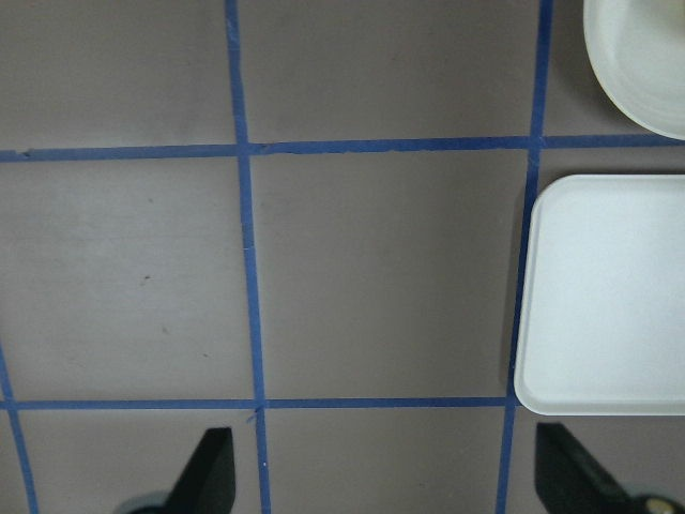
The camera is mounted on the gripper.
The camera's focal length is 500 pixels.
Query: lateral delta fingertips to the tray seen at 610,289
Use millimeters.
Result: Right by 221 millimeters.
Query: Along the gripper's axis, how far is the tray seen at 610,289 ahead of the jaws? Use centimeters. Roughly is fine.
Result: 28 centimeters.
